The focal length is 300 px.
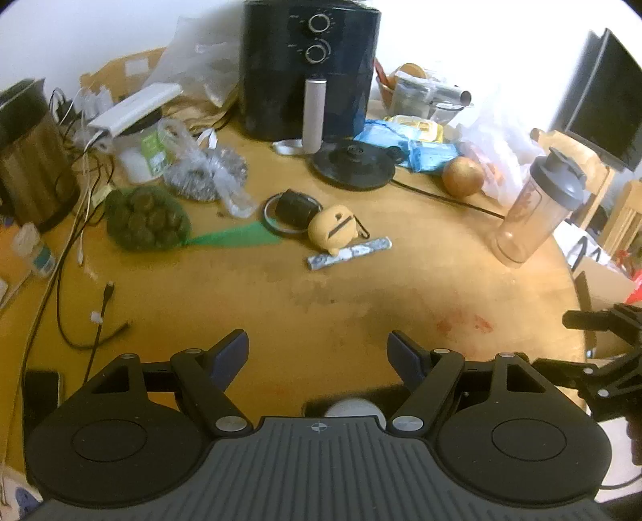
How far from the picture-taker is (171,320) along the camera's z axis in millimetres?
316

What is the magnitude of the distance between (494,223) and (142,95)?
66.4 centimetres

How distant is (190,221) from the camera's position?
16.02 inches

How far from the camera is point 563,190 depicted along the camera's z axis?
0.28 meters

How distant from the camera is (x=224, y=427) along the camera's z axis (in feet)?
0.19

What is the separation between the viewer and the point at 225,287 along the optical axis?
352mm

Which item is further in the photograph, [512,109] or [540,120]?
[540,120]

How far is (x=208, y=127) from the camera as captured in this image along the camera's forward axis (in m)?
0.55

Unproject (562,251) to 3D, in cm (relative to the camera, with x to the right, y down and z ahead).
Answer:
(51.0, -3.4, 46.8)

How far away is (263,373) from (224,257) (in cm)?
16.0

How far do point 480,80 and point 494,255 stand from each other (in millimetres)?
725

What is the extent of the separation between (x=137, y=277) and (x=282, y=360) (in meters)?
0.22

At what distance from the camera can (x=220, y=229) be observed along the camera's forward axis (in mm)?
402

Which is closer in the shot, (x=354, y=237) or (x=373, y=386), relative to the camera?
(x=373, y=386)

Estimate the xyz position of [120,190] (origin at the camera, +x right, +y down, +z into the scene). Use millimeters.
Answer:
(-306, -119, 381)

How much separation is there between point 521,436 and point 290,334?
0.29 m

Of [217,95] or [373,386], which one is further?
[217,95]

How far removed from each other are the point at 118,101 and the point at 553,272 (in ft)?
3.69

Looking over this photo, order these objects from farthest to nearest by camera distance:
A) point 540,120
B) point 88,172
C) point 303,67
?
point 540,120 → point 88,172 → point 303,67

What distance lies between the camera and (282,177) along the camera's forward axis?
483 mm

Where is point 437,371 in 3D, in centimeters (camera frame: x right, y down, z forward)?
(3.8, 3.3, 8.6)

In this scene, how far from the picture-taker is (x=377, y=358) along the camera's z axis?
12.51 inches

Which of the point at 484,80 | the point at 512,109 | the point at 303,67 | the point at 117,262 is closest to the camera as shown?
the point at 117,262
